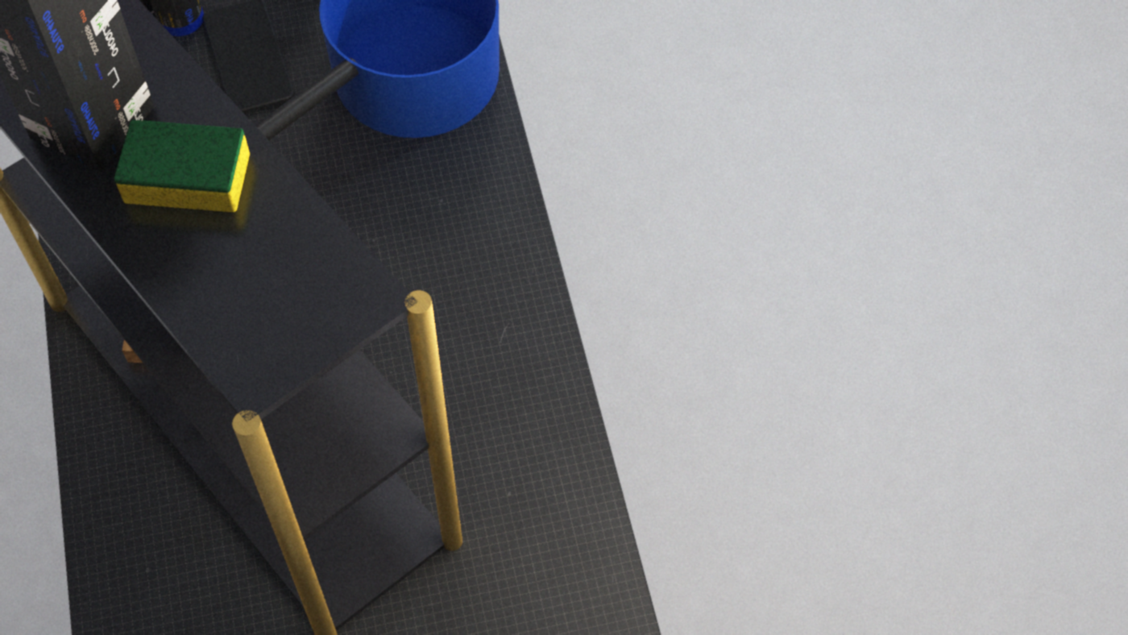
The sponge at column 182, row 165 is how far from the camera? Round it. Reply in plain English. Answer: The sponge at column 182, row 165 sits about 4 feet away.
Estimate depth: the pot at column 404, row 51. Round it. Reply in plain English. Answer: Around 6 feet.
Find the distance between the spot at pixel column 482, row 102 and the camera. Round it. Reply in plain English. Answer: That's 6 feet.
Give me the range from the camera to the spot at pixel column 7, row 144. Round it. Reply in plain English. Answer: It's roughly 9 feet from the lens.
Along the viewing direction, how far away is the spot at pixel column 417, row 44? Round it. Reply in plain English. Answer: The depth is 6 feet.
which of the spot at pixel column 927, row 500 and the spot at pixel column 378, row 560 does the camera see from farther away
Reply in plain English. Answer: The spot at pixel column 927, row 500 is further away.
What's the depth of the spot at pixel column 588, row 317 in this frame? Round it. Reply in plain English. Answer: I'd estimate 9 feet.
Could you estimate how far the spot at pixel column 5, row 147 is from the camera? Round it. Reply in plain English. Answer: It's roughly 9 feet from the lens.
